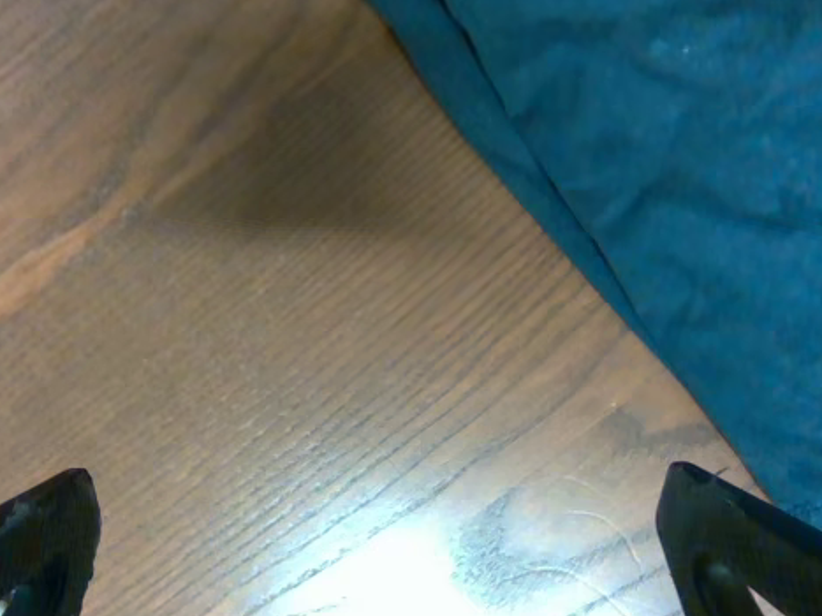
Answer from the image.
From the tips of the fingers, how far is it to the navy garment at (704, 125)? Use a full sentence. Answer: The navy garment is located 0.219 m from the end effector's fingertips.
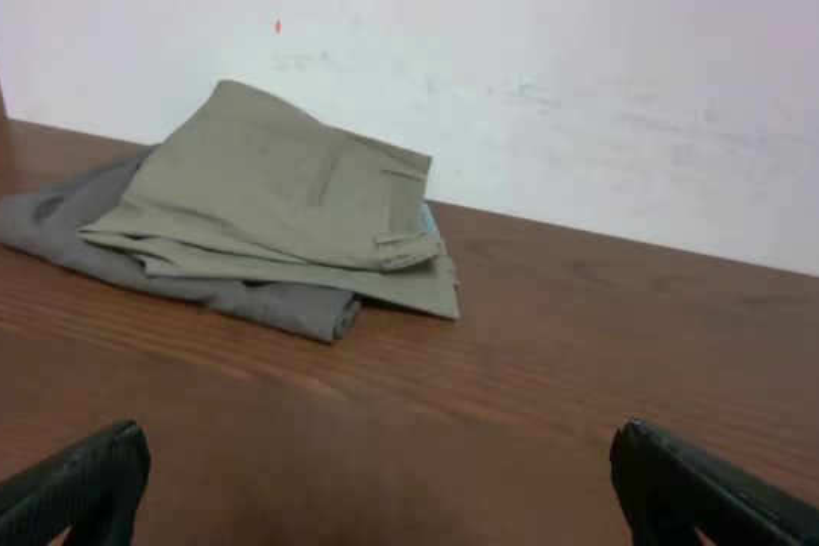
From the tips of the fingers, how far is it to the cloth at (37, 219)? Use a full sentence. Answer: The cloth at (37, 219) is located 0.408 m from the end effector's fingertips.
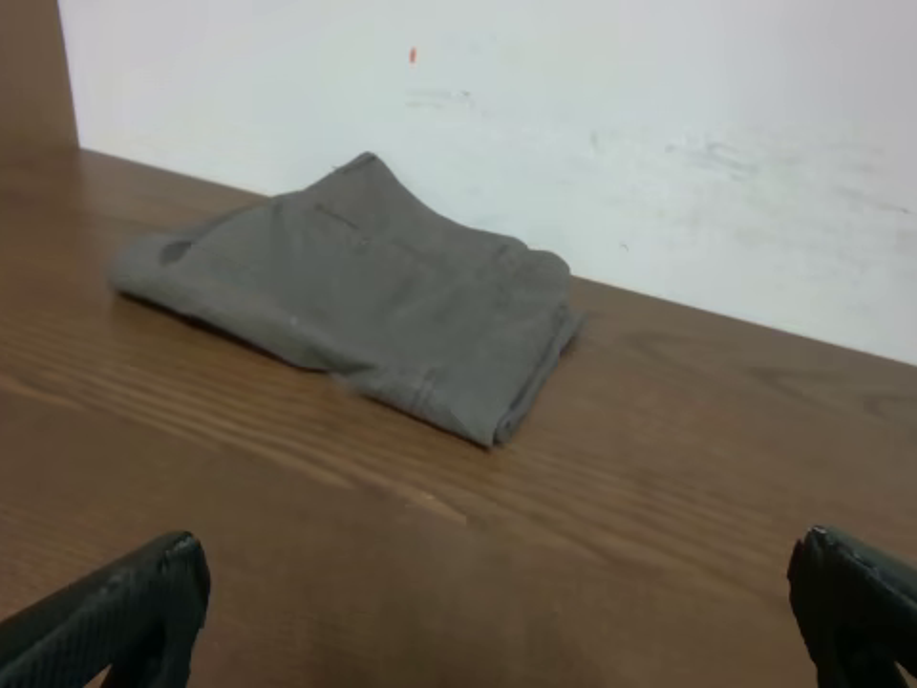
From the tips of the fingers, how far is it to the cloth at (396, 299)? Use a full sentence. Answer: The cloth is located 0.364 m from the end effector's fingertips.
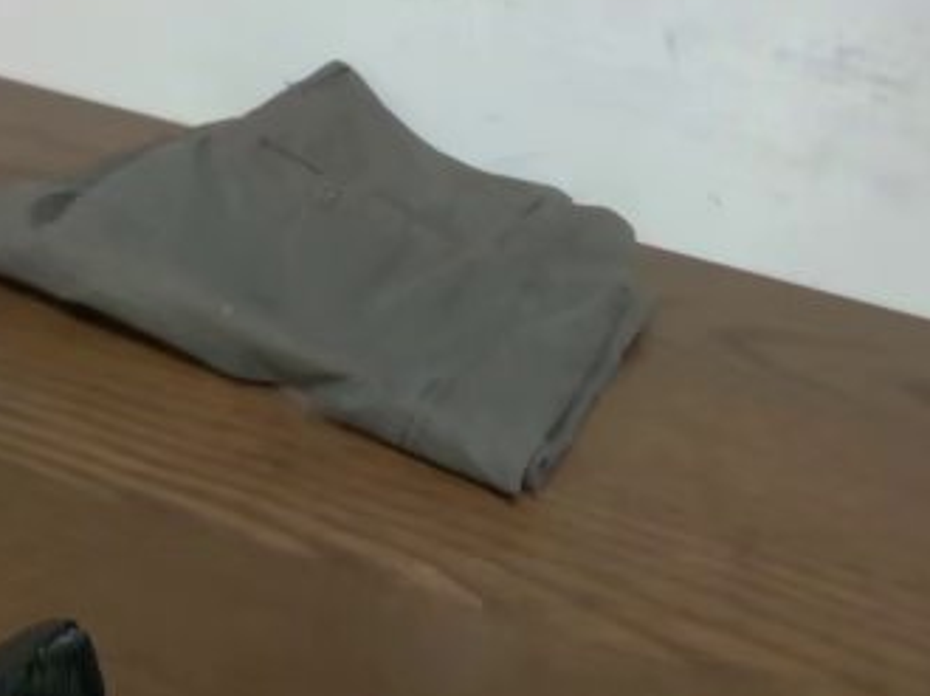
From the tips of the fingers, how far is it to the cloth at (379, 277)? Use a full sentence. Answer: The cloth is located 0.364 m from the end effector's fingertips.
